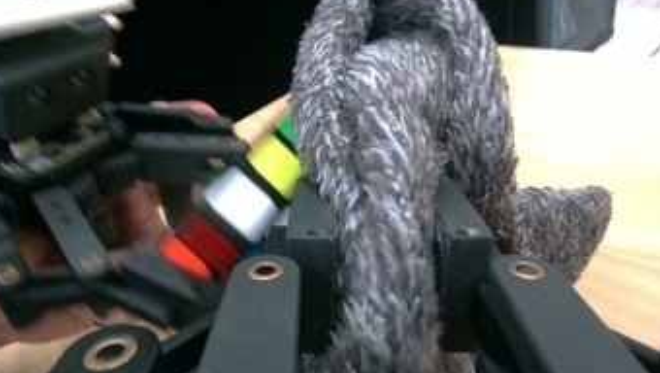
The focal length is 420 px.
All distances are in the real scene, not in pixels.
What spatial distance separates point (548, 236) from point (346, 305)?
105 millimetres

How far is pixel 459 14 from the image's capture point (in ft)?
0.31

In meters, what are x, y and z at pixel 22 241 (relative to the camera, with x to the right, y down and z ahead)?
(-0.117, 0.021, 0.162)

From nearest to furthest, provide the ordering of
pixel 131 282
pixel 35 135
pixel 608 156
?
pixel 131 282
pixel 35 135
pixel 608 156

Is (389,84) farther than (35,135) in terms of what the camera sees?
No

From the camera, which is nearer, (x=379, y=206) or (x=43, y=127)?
(x=379, y=206)

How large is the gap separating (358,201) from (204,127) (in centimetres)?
13.6

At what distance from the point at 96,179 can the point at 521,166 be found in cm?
29.0

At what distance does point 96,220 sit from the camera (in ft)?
0.60

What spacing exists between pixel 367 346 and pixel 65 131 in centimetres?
15.5

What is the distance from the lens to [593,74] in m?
0.41

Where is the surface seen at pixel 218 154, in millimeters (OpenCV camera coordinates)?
(-49, -14, 185)

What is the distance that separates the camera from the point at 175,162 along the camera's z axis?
0.18 metres

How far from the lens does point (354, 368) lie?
0.232 ft

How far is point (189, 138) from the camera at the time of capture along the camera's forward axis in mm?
189

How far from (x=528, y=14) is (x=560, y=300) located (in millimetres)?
1484

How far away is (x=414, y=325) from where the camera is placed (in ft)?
0.23

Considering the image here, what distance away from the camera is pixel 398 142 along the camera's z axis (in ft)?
0.27

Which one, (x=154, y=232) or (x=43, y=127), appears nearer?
(x=43, y=127)

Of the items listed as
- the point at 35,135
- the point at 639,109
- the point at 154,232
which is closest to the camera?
the point at 35,135

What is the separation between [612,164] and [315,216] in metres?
0.30

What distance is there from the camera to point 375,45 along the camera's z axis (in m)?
0.09

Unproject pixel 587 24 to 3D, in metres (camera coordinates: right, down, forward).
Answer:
(1.034, -0.652, 1.656)
